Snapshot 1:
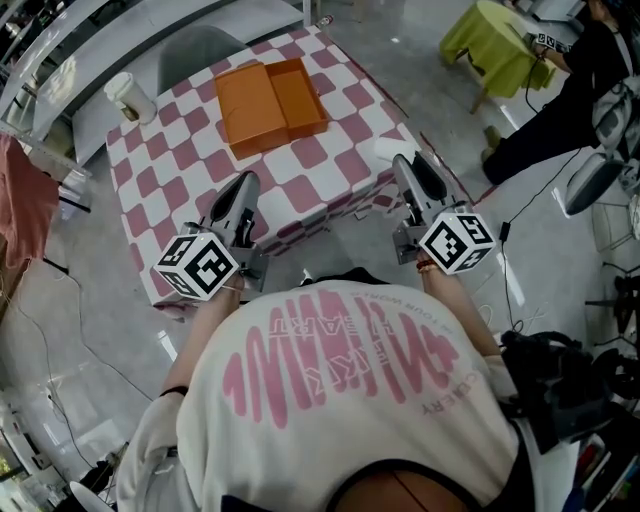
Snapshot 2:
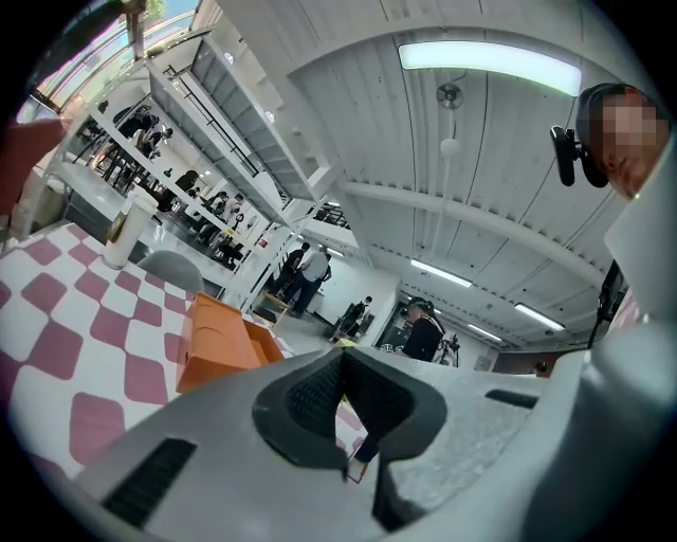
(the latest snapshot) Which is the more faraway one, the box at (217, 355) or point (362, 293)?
point (362, 293)

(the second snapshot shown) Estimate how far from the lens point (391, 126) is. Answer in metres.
1.44

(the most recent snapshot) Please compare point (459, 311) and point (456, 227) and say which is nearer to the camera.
point (456, 227)

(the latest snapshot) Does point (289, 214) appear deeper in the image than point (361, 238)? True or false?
False.

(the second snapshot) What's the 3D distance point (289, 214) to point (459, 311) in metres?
5.79

